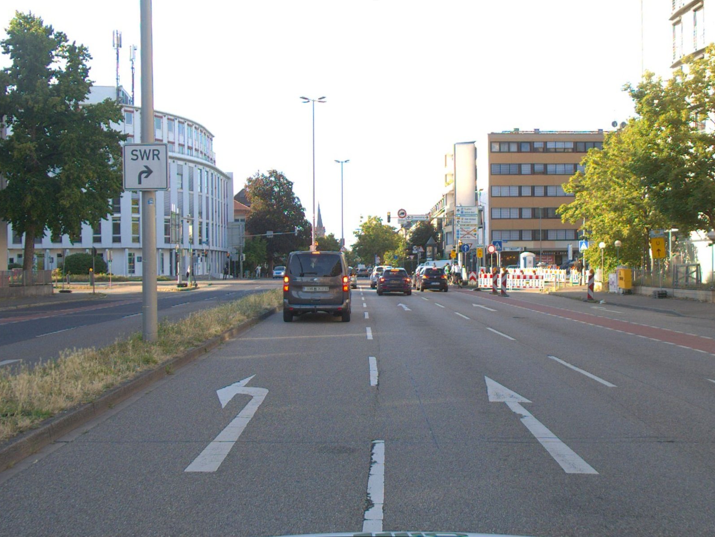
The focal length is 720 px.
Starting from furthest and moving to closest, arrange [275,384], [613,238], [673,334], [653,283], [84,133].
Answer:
1. [84,133]
2. [613,238]
3. [653,283]
4. [673,334]
5. [275,384]

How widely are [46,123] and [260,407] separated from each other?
3815 cm

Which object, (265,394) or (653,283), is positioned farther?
(653,283)

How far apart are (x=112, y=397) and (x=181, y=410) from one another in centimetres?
77

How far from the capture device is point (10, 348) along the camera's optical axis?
14806 millimetres

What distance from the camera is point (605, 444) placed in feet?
21.0

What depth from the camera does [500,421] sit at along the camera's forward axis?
7277mm

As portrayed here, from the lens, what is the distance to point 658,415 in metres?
7.57

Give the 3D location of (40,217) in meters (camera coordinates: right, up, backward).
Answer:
(-19.44, 2.99, -44.71)

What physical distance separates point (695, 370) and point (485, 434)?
5.66m

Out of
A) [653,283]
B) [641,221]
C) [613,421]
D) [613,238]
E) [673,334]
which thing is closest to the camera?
[613,421]

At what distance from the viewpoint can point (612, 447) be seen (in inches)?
245

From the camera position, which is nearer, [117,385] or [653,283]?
[117,385]

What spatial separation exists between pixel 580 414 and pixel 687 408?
1.29 metres

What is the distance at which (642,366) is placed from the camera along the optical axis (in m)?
11.3

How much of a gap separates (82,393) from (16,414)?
112 cm

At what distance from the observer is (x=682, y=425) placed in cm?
706

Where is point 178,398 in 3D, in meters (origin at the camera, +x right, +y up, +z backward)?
(-2.10, -1.46, -8.53)

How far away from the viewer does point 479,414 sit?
781cm

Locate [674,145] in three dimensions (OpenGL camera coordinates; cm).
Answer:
(1277, 472, -2877)

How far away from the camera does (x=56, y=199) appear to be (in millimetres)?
40888

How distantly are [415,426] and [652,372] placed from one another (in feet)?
17.1

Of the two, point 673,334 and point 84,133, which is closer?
point 673,334
